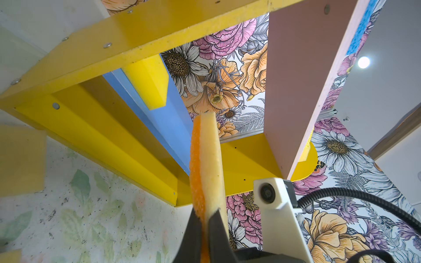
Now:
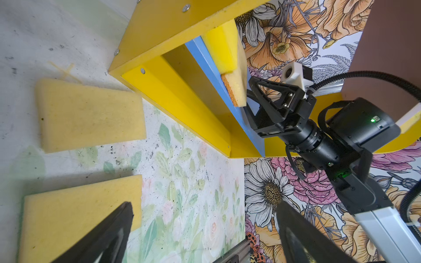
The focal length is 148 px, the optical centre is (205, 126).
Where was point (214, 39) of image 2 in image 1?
[138, 76]
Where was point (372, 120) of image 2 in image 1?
moved
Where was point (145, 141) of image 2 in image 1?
[44, 195]
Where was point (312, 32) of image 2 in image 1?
[237, 88]
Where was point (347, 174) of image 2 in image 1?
hidden
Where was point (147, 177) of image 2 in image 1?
[35, 252]
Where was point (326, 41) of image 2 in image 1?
[248, 95]
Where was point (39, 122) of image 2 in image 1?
out of view
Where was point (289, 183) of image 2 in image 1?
[240, 225]
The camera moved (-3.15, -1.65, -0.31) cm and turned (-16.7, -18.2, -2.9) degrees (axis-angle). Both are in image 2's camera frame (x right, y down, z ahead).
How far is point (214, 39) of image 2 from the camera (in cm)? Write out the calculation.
In image 1: (138, 76)
Lens distortion: small, but non-square pixels can throw off triangulation
Estimated depth ≈ 17.6 cm
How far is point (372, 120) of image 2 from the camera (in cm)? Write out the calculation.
In image 1: it moved, so can't triangulate
Estimated depth ≈ 21.3 cm
